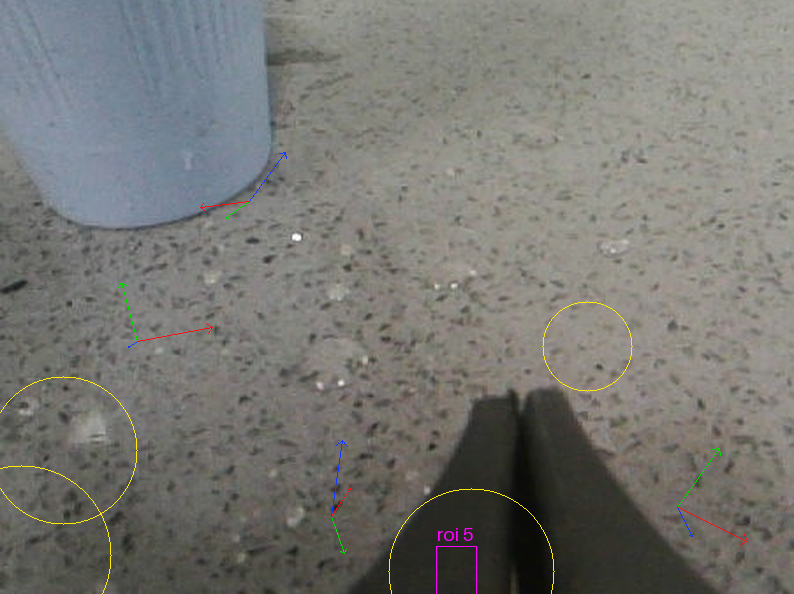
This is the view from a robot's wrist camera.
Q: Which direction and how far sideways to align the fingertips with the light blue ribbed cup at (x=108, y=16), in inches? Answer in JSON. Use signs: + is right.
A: {"right_in": -3.2}
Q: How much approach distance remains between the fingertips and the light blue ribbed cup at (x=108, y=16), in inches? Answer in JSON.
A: {"result_in": 2.9}
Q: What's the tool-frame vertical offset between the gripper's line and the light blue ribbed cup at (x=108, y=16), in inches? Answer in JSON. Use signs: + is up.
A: {"up_in": 2.0}
